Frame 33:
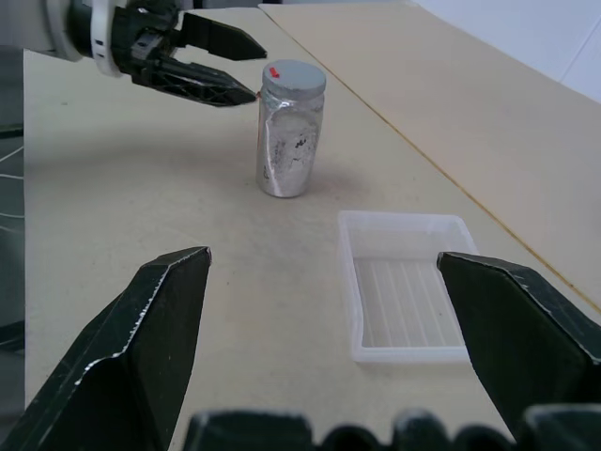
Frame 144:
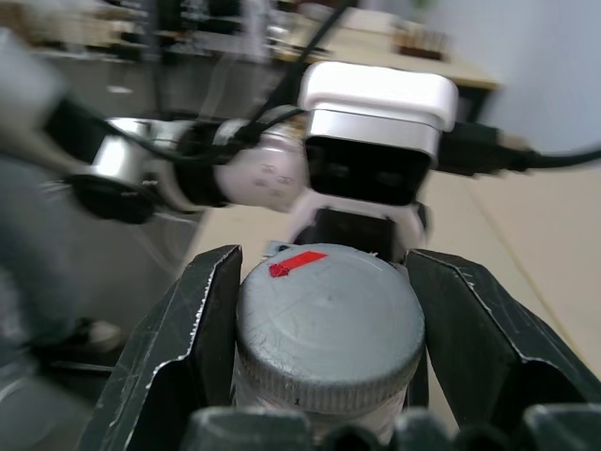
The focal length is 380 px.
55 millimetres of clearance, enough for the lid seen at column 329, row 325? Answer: yes
